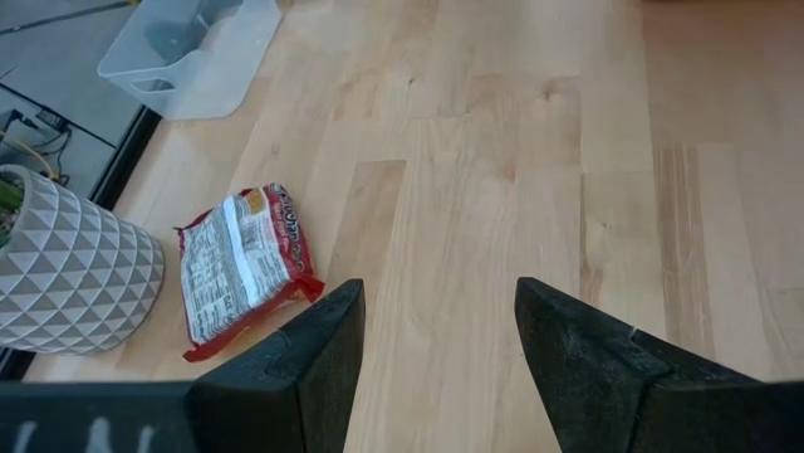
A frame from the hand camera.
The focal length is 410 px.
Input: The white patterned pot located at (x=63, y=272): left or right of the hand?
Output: Left.
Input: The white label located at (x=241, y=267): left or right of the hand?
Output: Left.
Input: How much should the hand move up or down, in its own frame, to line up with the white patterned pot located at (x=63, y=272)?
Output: Down 7.5 cm.
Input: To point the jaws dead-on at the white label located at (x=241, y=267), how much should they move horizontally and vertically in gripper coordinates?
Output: Left 13.6 cm, then down 7.7 cm.
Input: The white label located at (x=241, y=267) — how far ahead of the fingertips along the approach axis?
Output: 18.6 cm.
